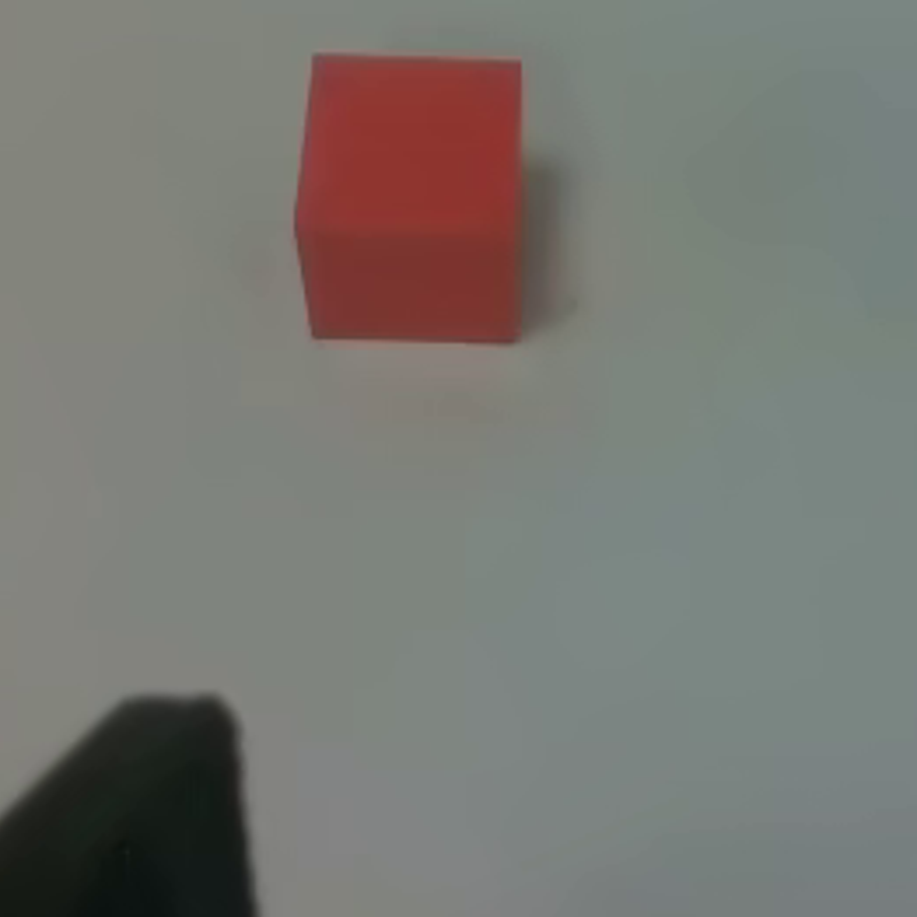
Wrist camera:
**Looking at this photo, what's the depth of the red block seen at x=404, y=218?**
I'd estimate 38.4 cm.

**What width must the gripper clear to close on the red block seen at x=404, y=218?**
I'd estimate 4.0 cm.

